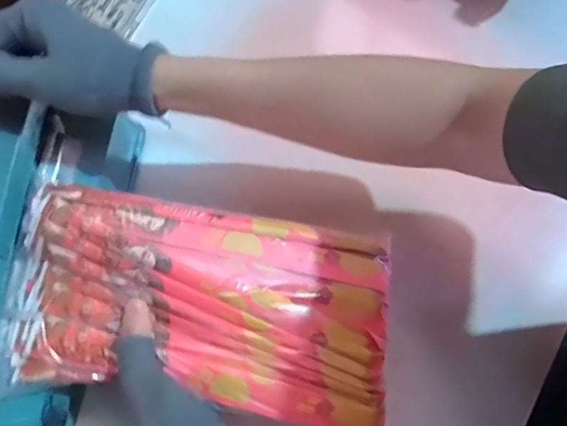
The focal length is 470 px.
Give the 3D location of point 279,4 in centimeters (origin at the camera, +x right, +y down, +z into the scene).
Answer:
(-0.4, -20.6, 48.4)

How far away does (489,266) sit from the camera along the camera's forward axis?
41.7cm

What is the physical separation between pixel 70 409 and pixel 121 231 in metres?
0.17

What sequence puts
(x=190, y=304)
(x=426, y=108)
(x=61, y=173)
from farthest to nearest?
(x=61, y=173)
(x=190, y=304)
(x=426, y=108)

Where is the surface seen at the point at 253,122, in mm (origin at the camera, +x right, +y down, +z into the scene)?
(-21, -62, 335)

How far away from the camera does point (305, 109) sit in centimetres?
32.6

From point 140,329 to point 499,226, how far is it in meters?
0.31

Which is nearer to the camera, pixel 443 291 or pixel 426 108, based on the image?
pixel 426 108

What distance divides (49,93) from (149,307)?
0.15 m

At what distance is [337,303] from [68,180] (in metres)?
0.23

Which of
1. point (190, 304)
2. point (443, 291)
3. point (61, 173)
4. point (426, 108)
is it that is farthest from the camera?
point (443, 291)

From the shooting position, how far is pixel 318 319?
352 millimetres

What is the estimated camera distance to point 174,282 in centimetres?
33.3

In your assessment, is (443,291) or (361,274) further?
(443,291)

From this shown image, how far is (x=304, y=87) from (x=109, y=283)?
19.0 cm

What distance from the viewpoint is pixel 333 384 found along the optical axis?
0.35m

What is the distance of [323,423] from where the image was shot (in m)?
0.35

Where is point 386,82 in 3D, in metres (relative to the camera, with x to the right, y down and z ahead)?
(0.066, -0.083, 0.309)

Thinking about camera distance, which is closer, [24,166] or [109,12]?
[24,166]

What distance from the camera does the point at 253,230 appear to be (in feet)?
1.19

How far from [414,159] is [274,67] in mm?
113

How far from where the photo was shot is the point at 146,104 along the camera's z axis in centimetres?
31.4

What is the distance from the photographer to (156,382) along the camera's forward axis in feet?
1.06
